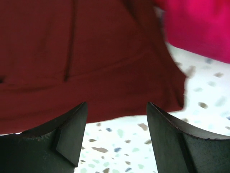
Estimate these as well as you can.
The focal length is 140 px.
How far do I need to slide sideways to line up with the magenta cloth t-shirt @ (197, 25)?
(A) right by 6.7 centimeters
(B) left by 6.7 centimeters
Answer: A
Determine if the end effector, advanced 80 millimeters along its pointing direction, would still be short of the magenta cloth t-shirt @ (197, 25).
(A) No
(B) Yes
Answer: A
